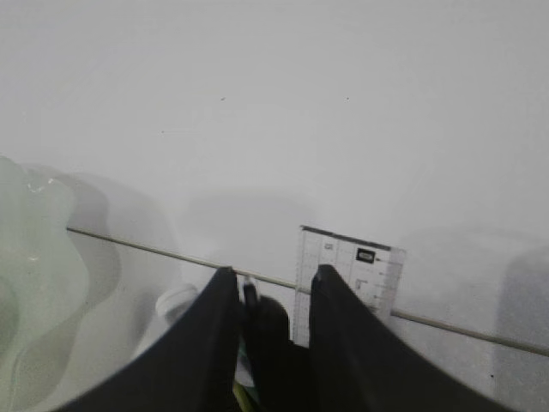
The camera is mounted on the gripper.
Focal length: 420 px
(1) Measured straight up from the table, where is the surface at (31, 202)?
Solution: 37 mm
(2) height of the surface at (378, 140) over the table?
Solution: 0 mm
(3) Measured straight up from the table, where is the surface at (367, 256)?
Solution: 153 mm
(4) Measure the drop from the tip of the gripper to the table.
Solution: 147 mm
